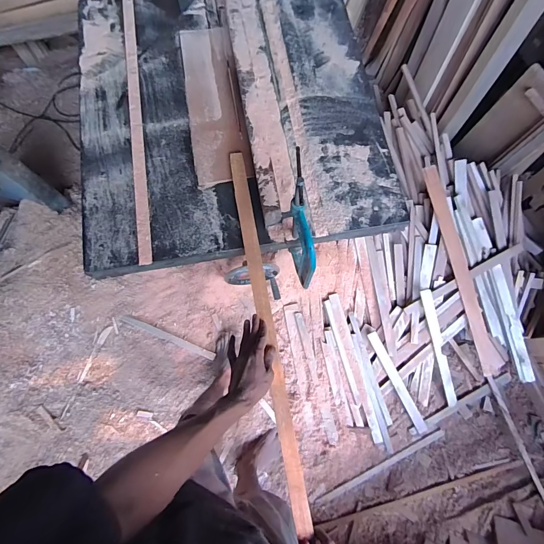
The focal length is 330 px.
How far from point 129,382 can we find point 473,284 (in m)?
1.38

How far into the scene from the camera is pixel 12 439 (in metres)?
1.31

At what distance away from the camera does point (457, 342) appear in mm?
1382

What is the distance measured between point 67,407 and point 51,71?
1625 millimetres

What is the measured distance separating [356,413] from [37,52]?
2.38 meters

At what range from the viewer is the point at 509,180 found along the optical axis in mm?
1295

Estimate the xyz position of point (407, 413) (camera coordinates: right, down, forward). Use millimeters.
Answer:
(530, 554, 1289)

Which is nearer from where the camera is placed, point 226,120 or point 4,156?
point 226,120

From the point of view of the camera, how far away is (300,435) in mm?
1279

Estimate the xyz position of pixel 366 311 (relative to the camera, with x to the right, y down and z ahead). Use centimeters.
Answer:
(37.7, 15.6, 131.3)

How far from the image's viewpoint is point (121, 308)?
1374mm

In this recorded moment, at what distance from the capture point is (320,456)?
1271mm

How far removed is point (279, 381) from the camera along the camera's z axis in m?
0.63

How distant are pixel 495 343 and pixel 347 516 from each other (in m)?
0.88

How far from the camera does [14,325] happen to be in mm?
1302

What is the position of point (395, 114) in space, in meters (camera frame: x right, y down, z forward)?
(0.508, -0.647, 1.357)

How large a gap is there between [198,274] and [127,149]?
2.121ft

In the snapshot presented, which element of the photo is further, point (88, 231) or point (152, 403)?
point (152, 403)

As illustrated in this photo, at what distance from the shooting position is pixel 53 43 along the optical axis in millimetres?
1897

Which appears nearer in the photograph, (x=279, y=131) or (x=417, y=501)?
(x=279, y=131)

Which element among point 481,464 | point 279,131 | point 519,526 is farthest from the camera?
point 481,464

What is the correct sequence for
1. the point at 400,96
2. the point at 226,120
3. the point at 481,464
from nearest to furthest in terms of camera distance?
the point at 226,120 < the point at 481,464 < the point at 400,96

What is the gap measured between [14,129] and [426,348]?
214.5cm
